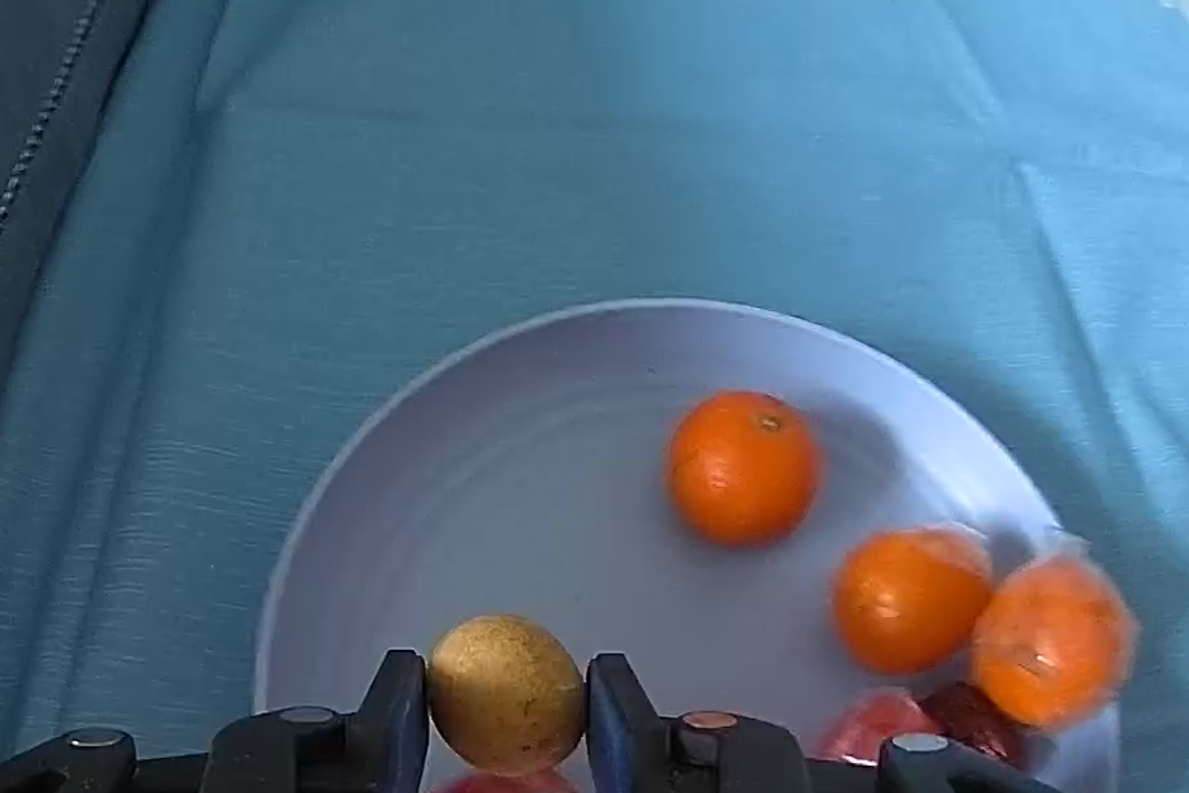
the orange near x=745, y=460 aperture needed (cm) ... 4
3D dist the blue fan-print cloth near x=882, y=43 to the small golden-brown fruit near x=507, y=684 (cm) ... 33
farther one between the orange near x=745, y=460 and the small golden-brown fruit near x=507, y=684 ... orange
